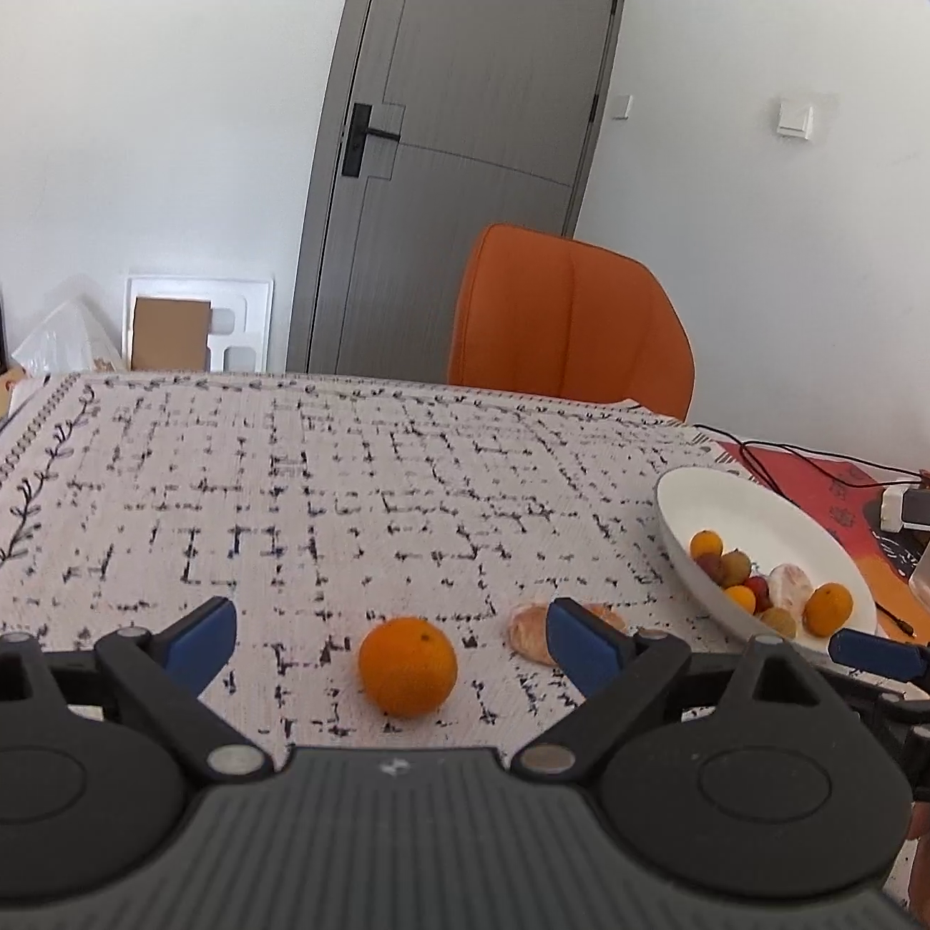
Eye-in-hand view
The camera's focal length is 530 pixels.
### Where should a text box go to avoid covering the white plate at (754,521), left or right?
left

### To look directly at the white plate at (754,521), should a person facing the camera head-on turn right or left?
left

